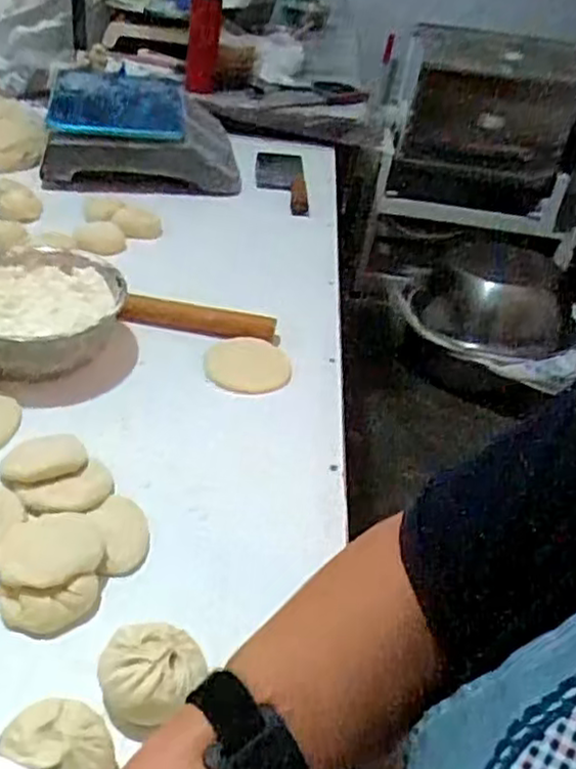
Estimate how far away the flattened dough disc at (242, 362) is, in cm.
87.9
